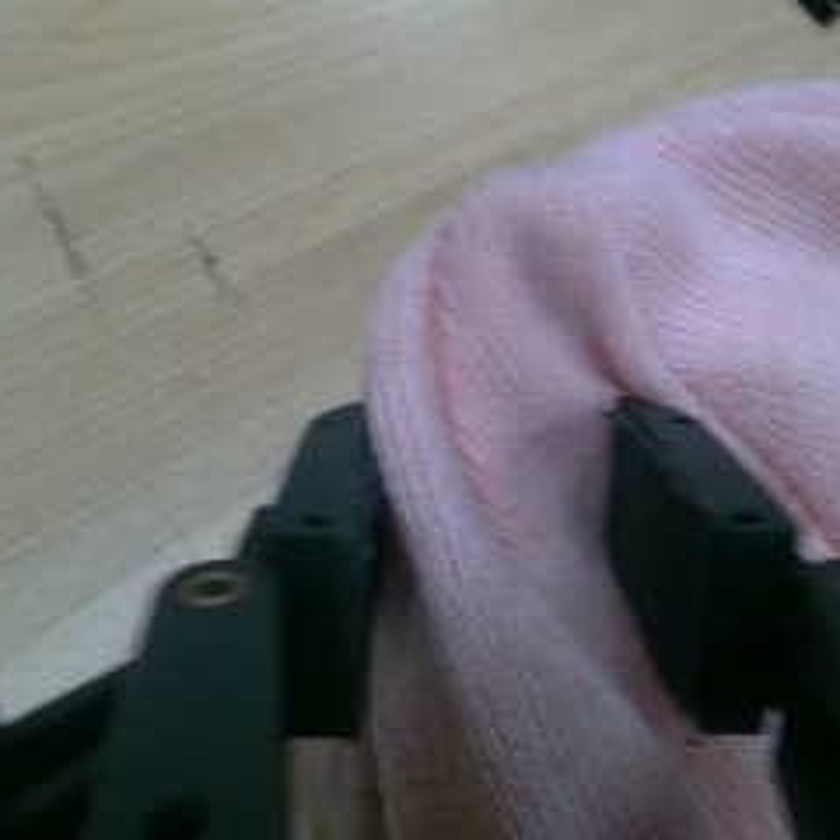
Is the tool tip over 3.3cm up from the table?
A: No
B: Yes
A
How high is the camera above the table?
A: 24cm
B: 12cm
B
